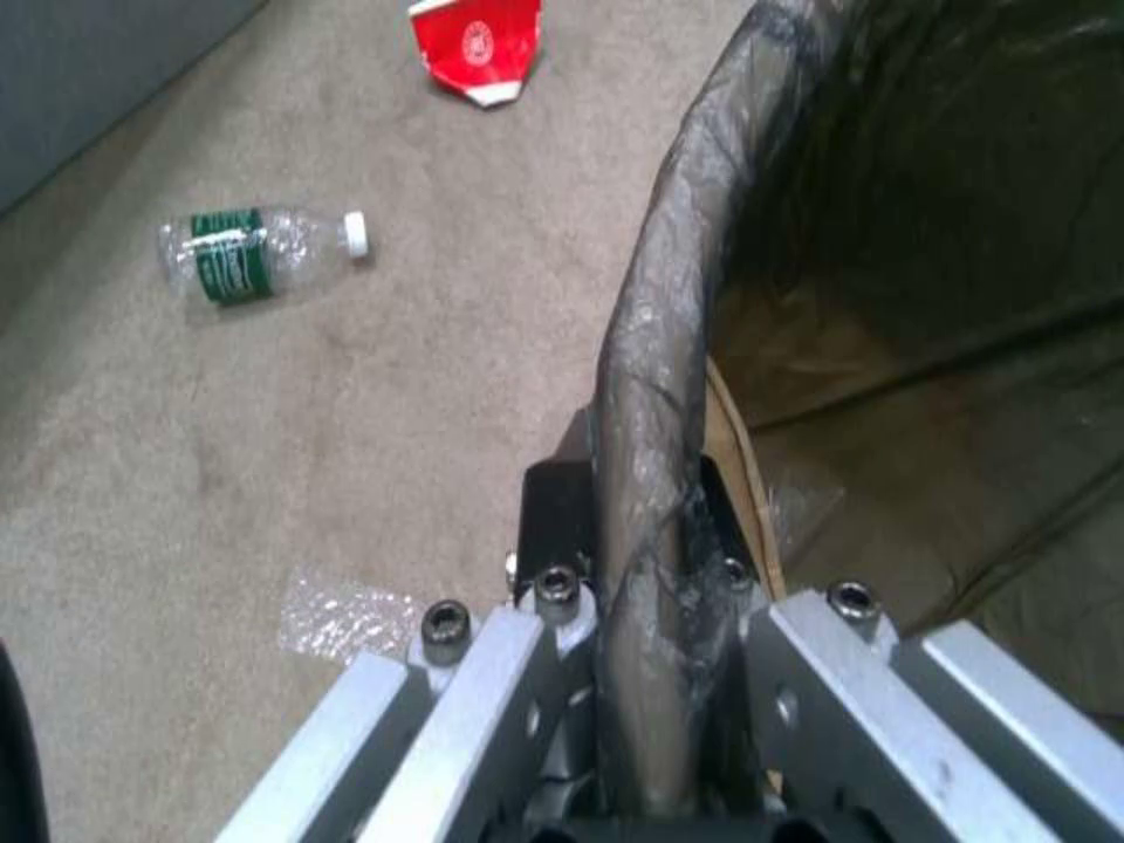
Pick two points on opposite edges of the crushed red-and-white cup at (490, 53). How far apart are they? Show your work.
Physical size ≈ 13.7 cm
Edges: (422, 53), (534, 53)
Size in pixels = 534 - 422 = 112 px
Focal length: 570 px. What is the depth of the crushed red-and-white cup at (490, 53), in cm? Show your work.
Distance = focal length × physical size / size in pixels = 570 × 13.7 / 112 = 69.7 cm
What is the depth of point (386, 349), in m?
0.519
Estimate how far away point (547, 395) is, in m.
0.512
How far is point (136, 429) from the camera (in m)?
0.443
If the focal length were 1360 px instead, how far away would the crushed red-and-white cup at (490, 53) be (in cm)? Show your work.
Distance = focal length × physical size / size in pixels = 1360 × 13.7 / 112 = 166.4 cm
